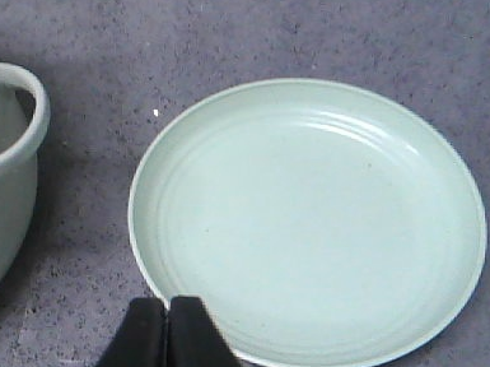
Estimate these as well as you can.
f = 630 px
The approach-axis offset between the TCP and the green plate at pixel (308, 221) is 0.240m.
